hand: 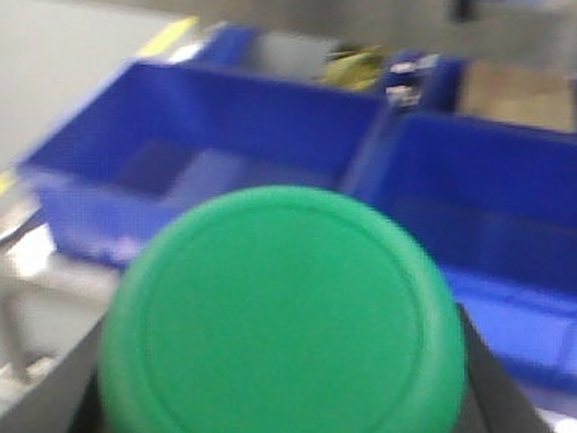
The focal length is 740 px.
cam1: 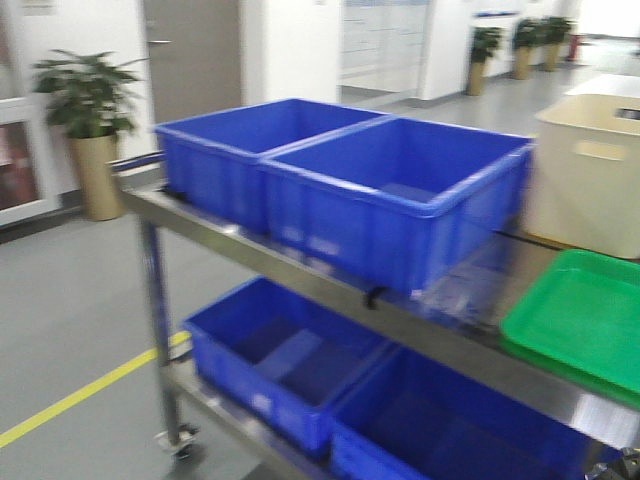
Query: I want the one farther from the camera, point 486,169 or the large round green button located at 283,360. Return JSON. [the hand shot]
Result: {"result": "point 486,169"}
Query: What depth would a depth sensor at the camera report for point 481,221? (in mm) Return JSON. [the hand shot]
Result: {"result_mm": 1144}
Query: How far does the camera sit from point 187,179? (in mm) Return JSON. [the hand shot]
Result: {"result_mm": 1261}
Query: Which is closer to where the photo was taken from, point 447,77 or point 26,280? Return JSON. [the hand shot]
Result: {"result": "point 26,280"}
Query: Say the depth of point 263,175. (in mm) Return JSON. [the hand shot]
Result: {"result_mm": 1240}
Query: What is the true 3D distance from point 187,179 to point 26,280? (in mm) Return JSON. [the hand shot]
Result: {"result_mm": 315}
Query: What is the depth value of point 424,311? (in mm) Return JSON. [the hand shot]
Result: {"result_mm": 82}
